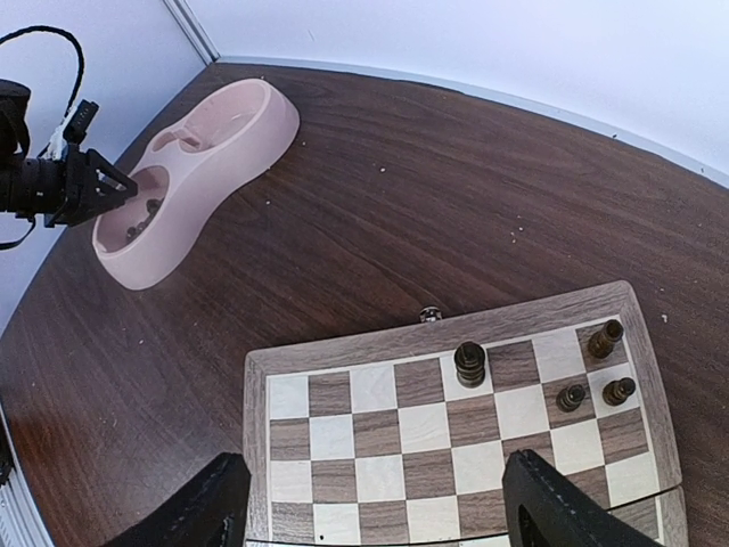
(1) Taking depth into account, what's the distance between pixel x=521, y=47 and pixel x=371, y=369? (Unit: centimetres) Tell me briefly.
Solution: The estimated distance from pixel x=371, y=369 to pixel x=521, y=47 is 33.8 centimetres.
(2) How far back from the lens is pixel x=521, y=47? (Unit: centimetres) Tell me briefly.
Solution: The camera is separated from pixel x=521, y=47 by 32.8 centimetres.
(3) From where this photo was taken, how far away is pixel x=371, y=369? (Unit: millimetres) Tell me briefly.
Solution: Pixel x=371, y=369 appears at a camera distance of 252 millimetres.
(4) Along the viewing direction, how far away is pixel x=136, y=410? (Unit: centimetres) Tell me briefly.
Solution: From where the picture was taken, pixel x=136, y=410 is about 31.6 centimetres away.
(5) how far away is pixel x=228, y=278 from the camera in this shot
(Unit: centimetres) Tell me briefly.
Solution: Pixel x=228, y=278 appears at a camera distance of 35.6 centimetres.
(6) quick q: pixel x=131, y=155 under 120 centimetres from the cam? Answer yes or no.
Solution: Yes.
